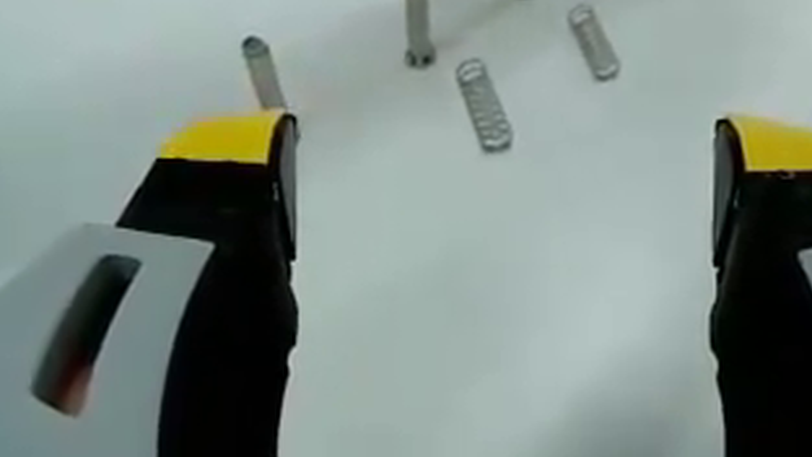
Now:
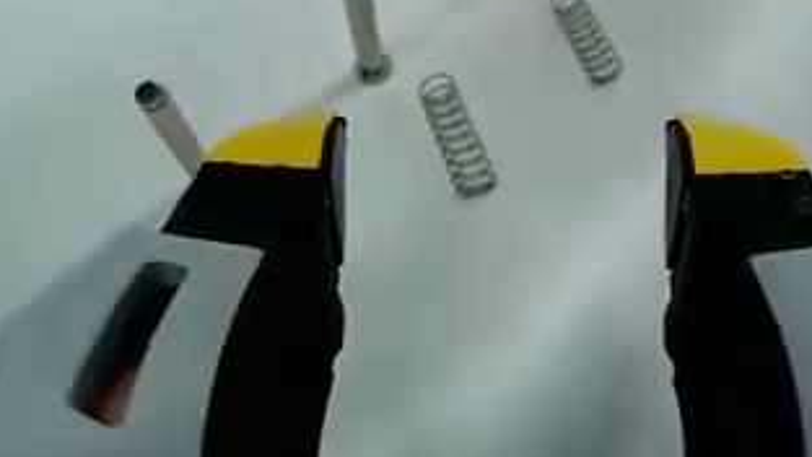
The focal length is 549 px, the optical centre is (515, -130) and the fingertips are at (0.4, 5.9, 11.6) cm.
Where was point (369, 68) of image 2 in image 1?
[419, 55]
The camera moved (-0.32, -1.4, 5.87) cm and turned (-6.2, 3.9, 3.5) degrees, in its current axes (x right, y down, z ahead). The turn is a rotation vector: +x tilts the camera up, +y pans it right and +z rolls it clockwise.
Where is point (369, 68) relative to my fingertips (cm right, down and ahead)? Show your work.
Same point in image 1: (419, 55)
Lens distortion: large, but it mostly cancels out here
Corrected for the turn = (419, 55) rotated by (6.2, -3.9, -3.5) degrees = (393, -1)
Disparity in y = -1 - 68 = -69 px
Pixels from centre = -1 - (-130) = 129 px
Depth = (focal length · move down - pixels from centre · move ahead) / disparity = (549 · (-1.4) - 129 · 5.87) / (-69) = (-768.6 - 757.23) / (-69) = -1525.83 / (-69) = 22.1 cm
Right of the camera ≈ -6.4 cm
Down from the camera ≈ 8.6 cm
Offset = (right, down, depth) - fingertips = (-6.4, 8.6, 22.1) - (0.4, 5.9, 11.6) = (-6.8, 2.7, 10.5) cm
Between the fingers? no
